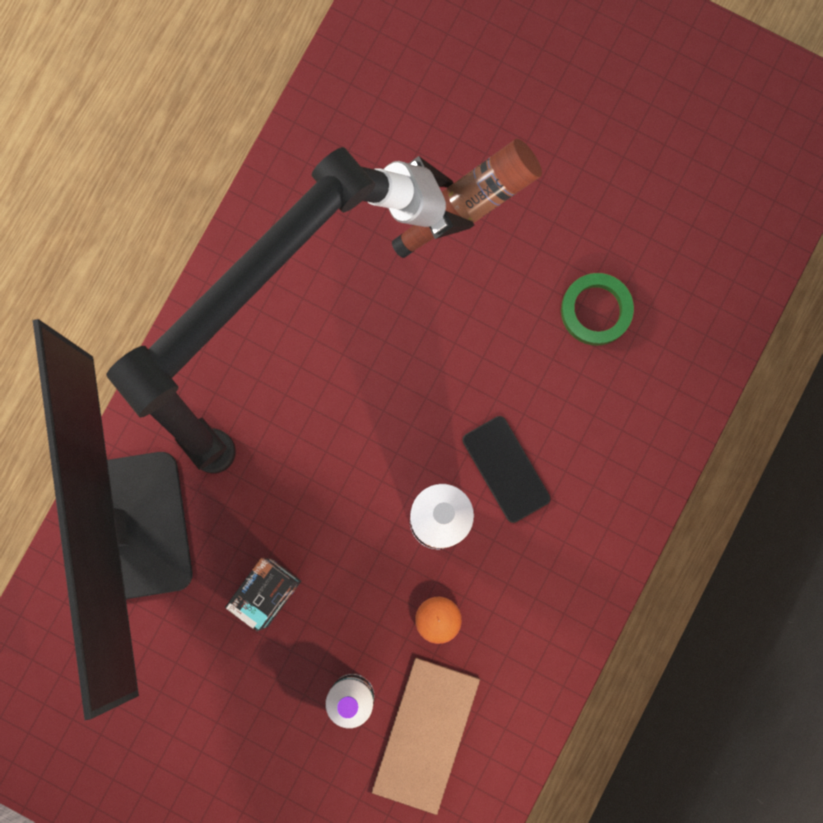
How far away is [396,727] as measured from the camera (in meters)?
2.102

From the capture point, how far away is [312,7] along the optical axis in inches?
123.49

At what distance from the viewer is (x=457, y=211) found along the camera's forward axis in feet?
6.073

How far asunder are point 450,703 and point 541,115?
950 millimetres

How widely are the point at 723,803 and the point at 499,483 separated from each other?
0.599 meters

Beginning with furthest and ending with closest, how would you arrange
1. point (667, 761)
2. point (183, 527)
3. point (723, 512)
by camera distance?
point (723, 512), point (667, 761), point (183, 527)

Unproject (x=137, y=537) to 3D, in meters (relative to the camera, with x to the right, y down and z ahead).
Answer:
(-0.427, 0.197, 2.142)

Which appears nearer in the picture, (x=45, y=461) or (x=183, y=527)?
(x=183, y=527)

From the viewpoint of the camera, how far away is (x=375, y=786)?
2091 millimetres

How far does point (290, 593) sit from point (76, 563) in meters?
0.452

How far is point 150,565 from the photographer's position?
2138 mm

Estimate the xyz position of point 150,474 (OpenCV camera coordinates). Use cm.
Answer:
(-41.0, 9.9, 215.4)

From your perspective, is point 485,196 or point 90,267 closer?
point 485,196

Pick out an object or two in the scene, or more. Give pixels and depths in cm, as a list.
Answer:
- bottle [441, 516]: 184.9 cm

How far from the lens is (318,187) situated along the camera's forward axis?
1.602m

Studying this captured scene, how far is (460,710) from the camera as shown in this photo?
82.87 inches

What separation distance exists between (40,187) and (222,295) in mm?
1735

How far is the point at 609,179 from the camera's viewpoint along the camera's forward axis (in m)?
2.223
